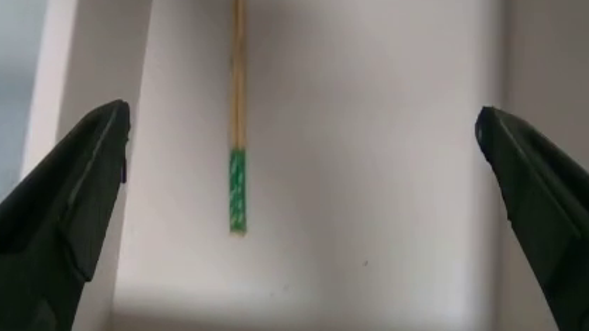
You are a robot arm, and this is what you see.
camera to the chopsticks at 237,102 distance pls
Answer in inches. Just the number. 16.7
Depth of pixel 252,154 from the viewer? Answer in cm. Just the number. 42.5
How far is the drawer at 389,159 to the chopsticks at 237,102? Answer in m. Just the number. 0.149
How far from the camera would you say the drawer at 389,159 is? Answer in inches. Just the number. 16.7
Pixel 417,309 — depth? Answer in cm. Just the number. 41.6
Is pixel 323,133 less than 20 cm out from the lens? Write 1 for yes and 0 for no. 0
